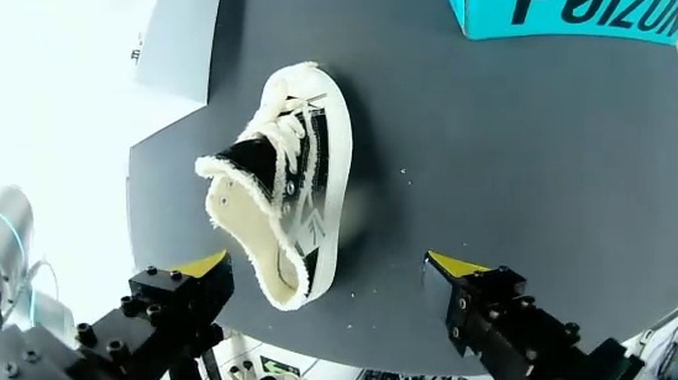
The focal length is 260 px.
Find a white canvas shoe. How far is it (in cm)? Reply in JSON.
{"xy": [284, 181], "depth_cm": 19.4}
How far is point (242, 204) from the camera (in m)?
0.244
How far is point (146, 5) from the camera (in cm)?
37.4
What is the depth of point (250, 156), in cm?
19.1
